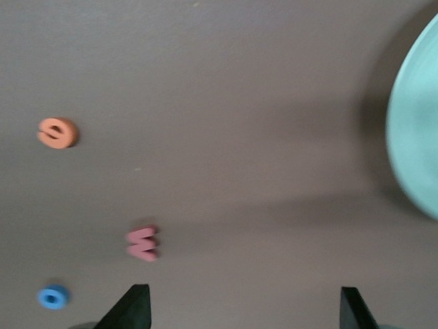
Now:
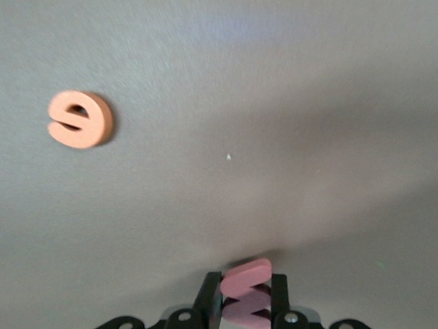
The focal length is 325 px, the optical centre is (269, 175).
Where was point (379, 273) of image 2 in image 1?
[215, 243]
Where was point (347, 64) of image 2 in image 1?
[208, 134]
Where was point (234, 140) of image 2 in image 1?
[143, 159]
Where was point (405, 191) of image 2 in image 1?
[232, 204]
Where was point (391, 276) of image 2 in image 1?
[221, 246]
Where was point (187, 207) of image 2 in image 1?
[113, 189]
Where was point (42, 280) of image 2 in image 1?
[21, 212]
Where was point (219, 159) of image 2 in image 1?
[134, 167]
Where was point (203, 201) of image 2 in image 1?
[122, 187]
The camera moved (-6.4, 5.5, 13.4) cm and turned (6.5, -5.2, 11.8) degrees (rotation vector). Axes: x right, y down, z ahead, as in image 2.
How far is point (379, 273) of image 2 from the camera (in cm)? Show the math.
Match in image 1: (215, 243)
Lens distortion: small
Corrected for the turn = (215, 243) rotated by (-6.5, 5.2, -11.8) degrees = (263, 288)
Parallax in x = 263 − 379 = -116 px
Pixels from centre = 263 − 269 = -6 px
Depth = (focal length × move right − pixels from centre × move ahead) / parallax = (325 × (-6.4) − (-6) × 13.4) / (-116) = (-2080 − (-80.4)) / (-116) = -1999.6 / (-116) = 17.2 cm
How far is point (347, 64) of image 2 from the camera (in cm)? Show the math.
Match in image 1: (208, 134)
Lens distortion: small
Corrected for the turn = (208, 134) rotated by (-6.5, 5.2, -11.8) degrees = (235, 181)
Parallax in y = 181 − 64 = 117 px
Pixels from centre = 181 − 175 = 6 px
Depth = (focal length × move down − pixels from centre × move ahead) / parallax = (325 × 5.5 − 6 × 13.4) / 117 = (1787.5 − 80.4) / 117 = 1707.1 / 117 = 14.6 cm
